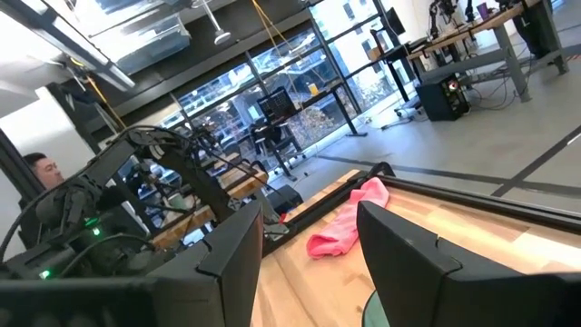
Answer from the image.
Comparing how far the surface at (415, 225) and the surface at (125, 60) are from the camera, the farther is the surface at (125, 60).
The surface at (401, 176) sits 2.80 metres from the camera.
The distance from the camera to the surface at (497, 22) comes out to 2.54 metres.
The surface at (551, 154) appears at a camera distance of 1.93 metres.
